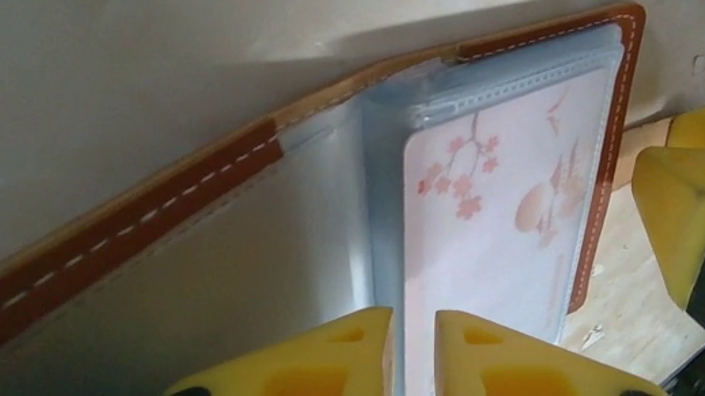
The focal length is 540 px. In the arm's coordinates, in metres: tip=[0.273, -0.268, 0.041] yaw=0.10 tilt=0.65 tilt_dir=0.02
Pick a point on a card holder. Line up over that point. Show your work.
Card holder: pixel (134, 217)
Going straight down, the gripper lands at: (346, 261)
Error right in the image ≈ -0.035 m
Error up in the image ≈ 0.027 m
Image right, in the arm's axes = (cos(yaw), sin(yaw)) = (cos(0.10), sin(0.10)) = (0.995, 0.100)
Image up, in the arm's axes = (-sin(yaw), cos(yaw)) = (-0.100, 0.995)
Move = error right × image right + error up × image up = -0.035 × (0.995, 0.100) + 0.027 × (-0.100, 0.995) = (-0.038, 0.023) m
New position = tip + move = (0.273, -0.268) + (-0.038, 0.023) = (0.235, -0.245) m
Distance to move = √((-0.038)² + 0.023²) = 0.044 m
Lined up before the move (within 0.02 m)? 0.044 ≥ 0.02, so no
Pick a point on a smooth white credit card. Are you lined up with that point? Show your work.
Smooth white credit card: pixel (502, 203)
Going straight down, the gripper lands at: (346, 261)
Error right in the image ≈ 0.032 m
Error up in the image ≈ 0.008 m
Image right, in the arm's axes = (cos(yaw), sin(yaw)) = (cos(0.10), sin(0.10)) = (0.995, 0.100)
Image up, in the arm's axes = (-sin(yaw), cos(yaw)) = (-0.100, 0.995)
Move = error right × image right + error up × image up = 0.032 × (0.995, 0.100) + 0.008 × (-0.100, 0.995) = (0.031, 0.011) m
New position = tip + move = (0.273, -0.268) + (0.031, 0.011) = (0.304, -0.257) m
Distance to move = √(0.031² + 0.011²) = 0.033 m
Lined up (within 0.02 m)? 0.033 ≥ 0.02, so no
